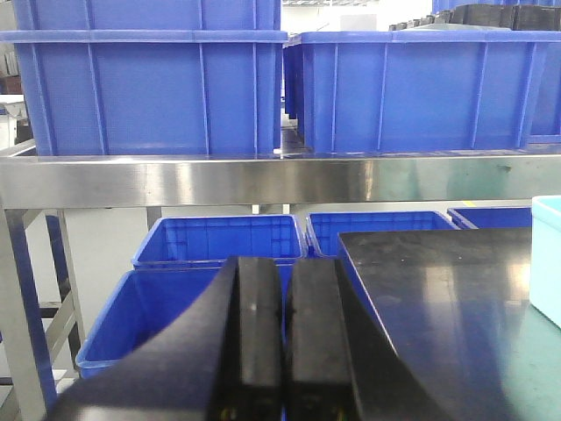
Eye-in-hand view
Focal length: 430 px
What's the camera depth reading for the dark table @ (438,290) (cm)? 44.4
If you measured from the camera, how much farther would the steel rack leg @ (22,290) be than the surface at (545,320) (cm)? 17.9
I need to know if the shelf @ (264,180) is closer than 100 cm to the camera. yes
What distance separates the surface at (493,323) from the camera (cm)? 39.0
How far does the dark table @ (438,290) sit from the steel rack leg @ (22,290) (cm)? 51.0
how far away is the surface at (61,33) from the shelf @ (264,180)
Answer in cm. 29.9
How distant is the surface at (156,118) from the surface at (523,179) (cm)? 49.1
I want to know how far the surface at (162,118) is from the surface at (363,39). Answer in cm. 28.4
